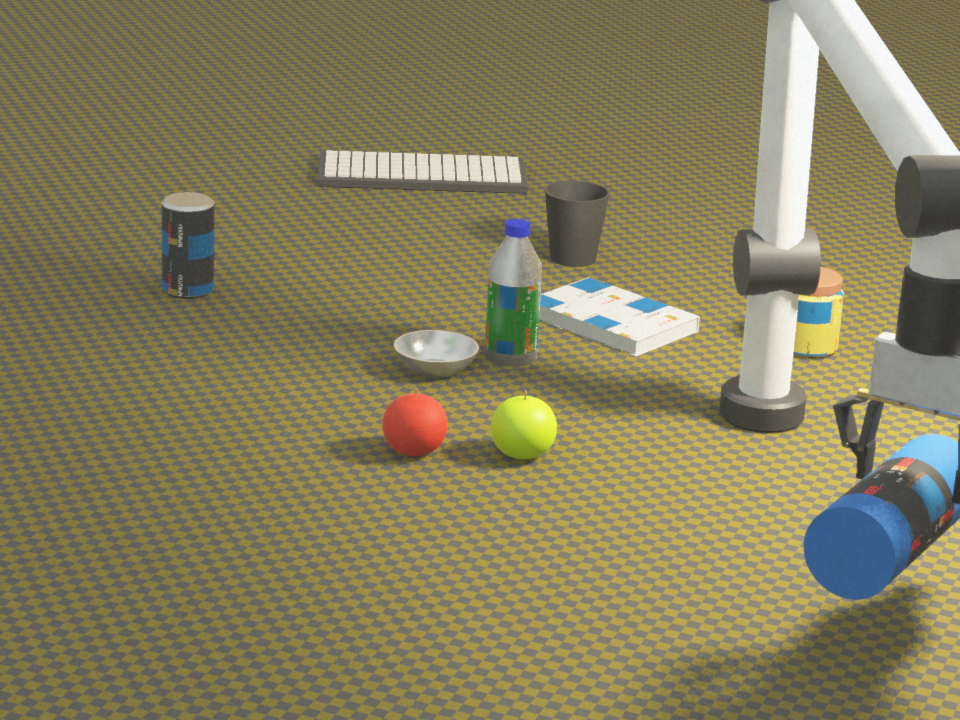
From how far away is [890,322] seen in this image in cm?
316.5

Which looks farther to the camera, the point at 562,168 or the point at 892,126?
the point at 562,168

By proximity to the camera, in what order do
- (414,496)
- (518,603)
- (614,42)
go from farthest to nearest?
(614,42), (414,496), (518,603)

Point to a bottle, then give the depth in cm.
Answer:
[885, 520], 221.9 cm

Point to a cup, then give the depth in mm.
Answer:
(575,221), 3266 mm

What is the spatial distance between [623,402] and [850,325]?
0.410 m

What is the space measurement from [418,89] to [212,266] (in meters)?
0.989

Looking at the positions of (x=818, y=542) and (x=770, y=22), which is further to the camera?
(x=770, y=22)

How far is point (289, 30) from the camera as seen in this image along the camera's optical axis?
4.339m

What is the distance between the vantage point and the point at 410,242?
11.025ft

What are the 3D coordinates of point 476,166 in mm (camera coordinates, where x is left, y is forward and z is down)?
(5, 3625, -282)

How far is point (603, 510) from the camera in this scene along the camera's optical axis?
261.9 cm

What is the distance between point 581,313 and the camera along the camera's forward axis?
308.9 centimetres

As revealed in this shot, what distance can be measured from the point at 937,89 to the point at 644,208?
869 mm

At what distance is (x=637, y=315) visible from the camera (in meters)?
3.091

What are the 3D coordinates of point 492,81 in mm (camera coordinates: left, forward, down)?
(-21, 4101, -460)

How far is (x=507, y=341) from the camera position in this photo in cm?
296.1

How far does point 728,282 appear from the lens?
3.273 m

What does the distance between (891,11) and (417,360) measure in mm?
2060
